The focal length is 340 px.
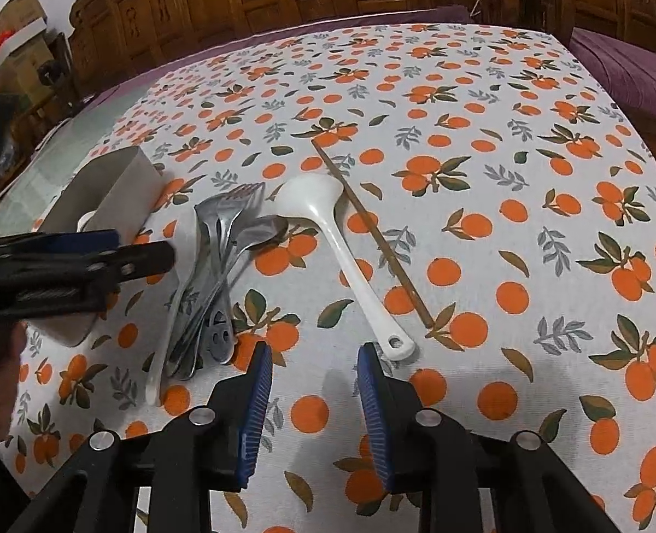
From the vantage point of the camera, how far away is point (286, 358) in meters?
0.188

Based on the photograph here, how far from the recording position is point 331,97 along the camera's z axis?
35.6cm

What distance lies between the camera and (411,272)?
7.96 inches

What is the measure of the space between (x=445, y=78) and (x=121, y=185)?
370 millimetres

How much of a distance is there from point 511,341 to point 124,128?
65.7cm

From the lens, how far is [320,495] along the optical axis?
13.9 centimetres

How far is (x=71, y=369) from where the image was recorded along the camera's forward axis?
0.710 feet

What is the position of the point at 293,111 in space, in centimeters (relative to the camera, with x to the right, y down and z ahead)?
(-3.8, -17.7, 35.4)

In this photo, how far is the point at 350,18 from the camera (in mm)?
927

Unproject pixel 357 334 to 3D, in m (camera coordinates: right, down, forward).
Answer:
(0.017, 0.038, 0.188)

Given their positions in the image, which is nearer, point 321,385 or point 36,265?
point 36,265

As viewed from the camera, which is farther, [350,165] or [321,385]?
[350,165]

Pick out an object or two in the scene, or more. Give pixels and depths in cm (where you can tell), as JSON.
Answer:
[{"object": "tray", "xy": [126, 186], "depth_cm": 27.1}, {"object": "purple cushion", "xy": [645, 82]}, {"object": "orange-print cloth", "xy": [536, 230], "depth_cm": 19.8}, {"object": "ladle", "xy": [396, 345], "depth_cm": 17.8}]

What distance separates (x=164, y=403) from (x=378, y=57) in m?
0.478

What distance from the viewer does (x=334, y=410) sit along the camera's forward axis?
16.5cm

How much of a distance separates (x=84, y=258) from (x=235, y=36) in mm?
1403

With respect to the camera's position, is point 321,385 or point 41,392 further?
point 41,392

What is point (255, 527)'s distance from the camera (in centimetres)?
13.3
